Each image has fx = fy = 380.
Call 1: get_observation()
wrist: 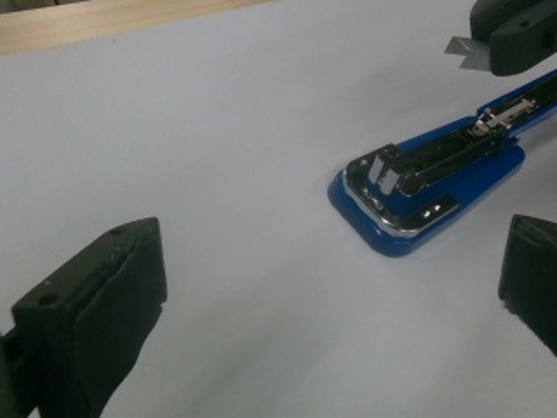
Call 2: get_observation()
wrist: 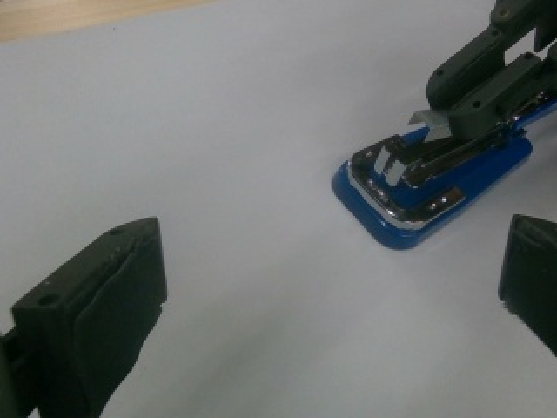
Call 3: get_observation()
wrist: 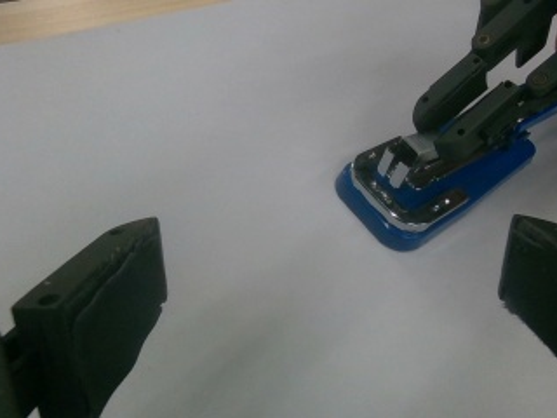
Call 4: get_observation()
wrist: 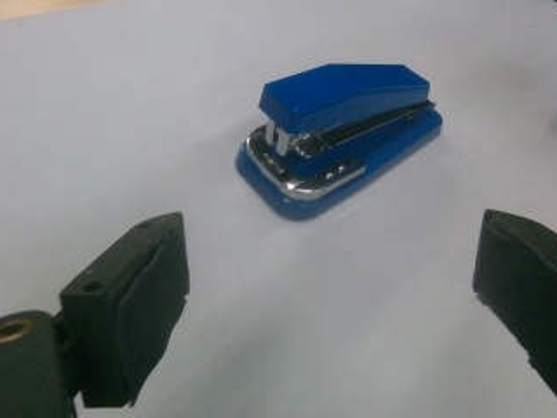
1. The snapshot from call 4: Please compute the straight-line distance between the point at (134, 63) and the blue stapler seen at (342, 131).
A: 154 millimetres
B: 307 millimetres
A
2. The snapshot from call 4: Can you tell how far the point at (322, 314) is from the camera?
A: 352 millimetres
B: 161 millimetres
B
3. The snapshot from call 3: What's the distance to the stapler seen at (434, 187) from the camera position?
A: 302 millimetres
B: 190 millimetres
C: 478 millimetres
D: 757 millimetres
B
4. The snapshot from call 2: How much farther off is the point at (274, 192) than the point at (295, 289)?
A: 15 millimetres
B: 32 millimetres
B
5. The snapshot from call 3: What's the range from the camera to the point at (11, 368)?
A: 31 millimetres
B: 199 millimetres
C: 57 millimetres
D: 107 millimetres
C
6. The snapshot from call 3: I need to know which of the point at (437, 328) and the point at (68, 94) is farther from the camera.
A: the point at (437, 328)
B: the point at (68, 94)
B
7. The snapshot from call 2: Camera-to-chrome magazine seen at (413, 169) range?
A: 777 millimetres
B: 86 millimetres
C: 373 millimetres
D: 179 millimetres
D
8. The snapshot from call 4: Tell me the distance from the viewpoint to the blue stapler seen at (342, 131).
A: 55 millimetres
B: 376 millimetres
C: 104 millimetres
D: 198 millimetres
D
